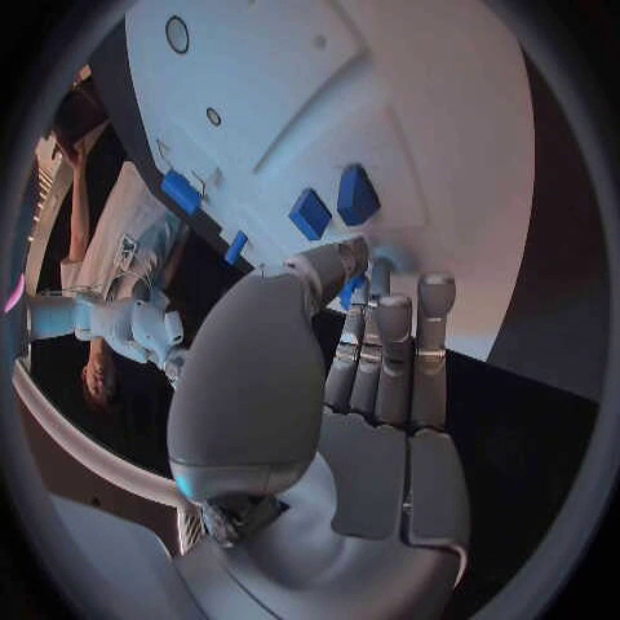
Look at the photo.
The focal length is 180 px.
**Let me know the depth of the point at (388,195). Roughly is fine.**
0.08 m

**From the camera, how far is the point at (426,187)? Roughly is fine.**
0.06 m

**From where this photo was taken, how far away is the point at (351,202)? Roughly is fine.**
0.07 m

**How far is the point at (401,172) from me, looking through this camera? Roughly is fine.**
0.06 m

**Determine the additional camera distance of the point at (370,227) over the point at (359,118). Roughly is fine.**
0.05 m

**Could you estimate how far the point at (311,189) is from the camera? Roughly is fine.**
0.10 m

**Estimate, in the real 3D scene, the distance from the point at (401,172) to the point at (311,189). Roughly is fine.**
0.05 m

